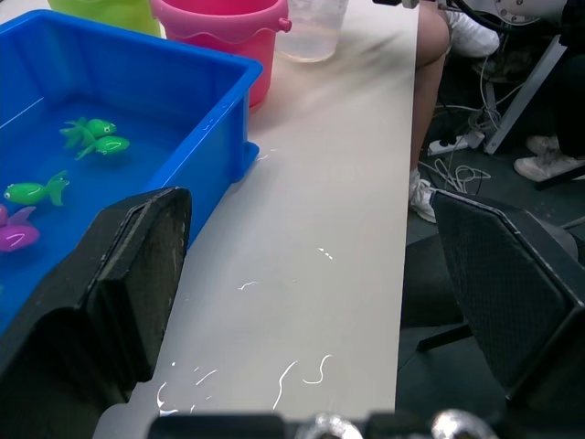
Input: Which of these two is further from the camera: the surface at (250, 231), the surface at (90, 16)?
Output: The more distant is the surface at (90, 16).
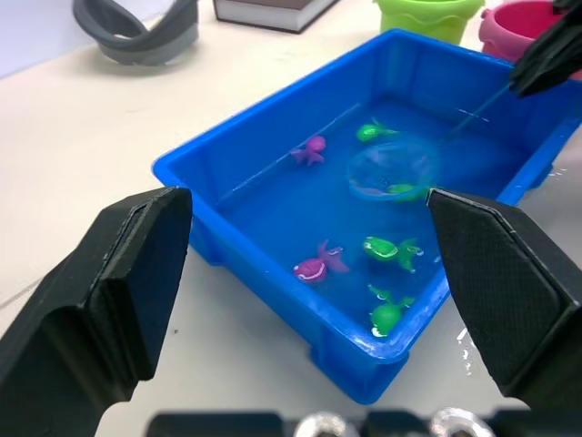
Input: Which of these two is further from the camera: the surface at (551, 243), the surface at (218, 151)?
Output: The more distant is the surface at (218, 151).
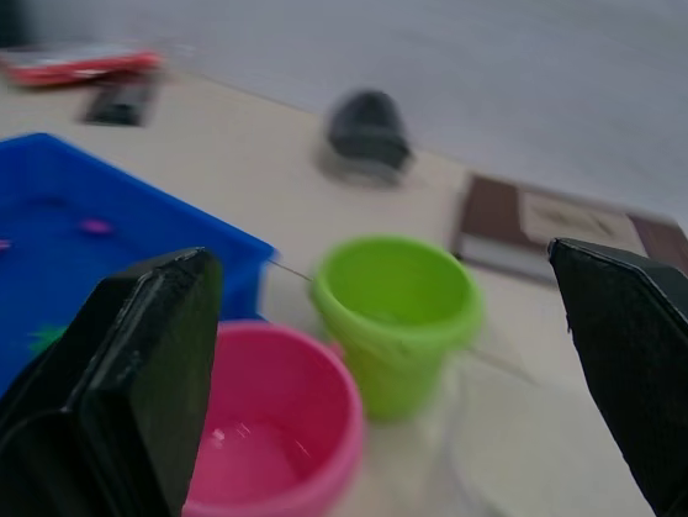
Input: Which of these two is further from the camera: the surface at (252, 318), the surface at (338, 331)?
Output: The more distant is the surface at (252, 318).
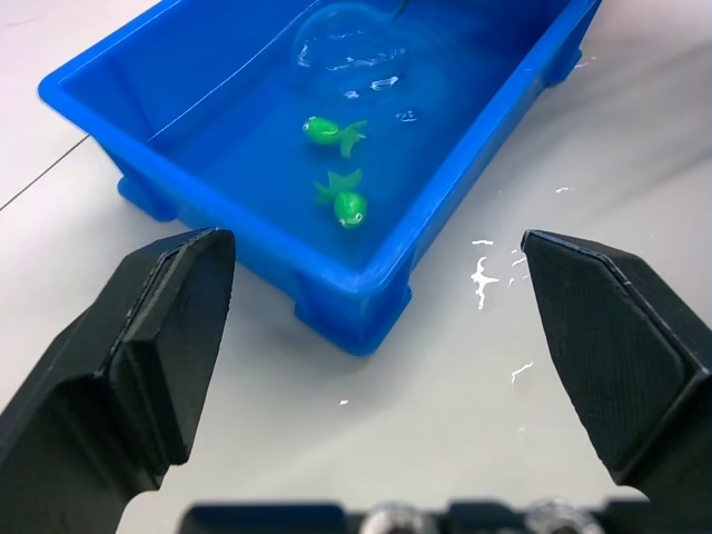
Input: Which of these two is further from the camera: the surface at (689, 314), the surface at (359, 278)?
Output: The more distant is the surface at (359, 278).
